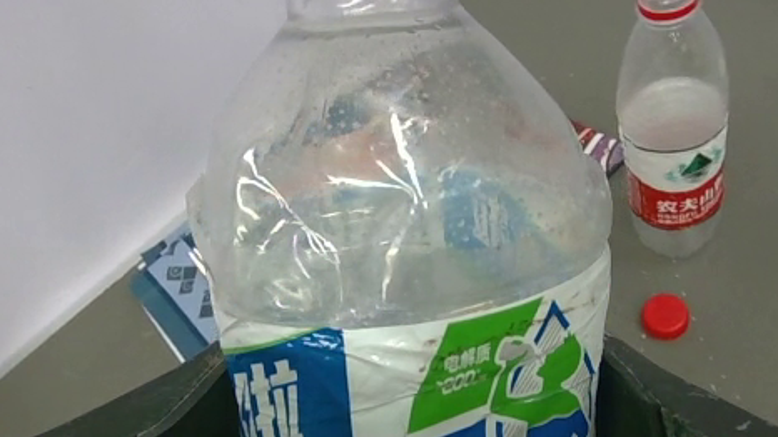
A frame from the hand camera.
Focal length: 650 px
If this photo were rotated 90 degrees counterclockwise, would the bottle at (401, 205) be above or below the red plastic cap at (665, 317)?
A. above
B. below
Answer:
B
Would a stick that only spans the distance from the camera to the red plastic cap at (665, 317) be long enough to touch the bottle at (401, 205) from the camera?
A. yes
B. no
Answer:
A
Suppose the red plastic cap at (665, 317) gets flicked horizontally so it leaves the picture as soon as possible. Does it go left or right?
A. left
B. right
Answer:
B
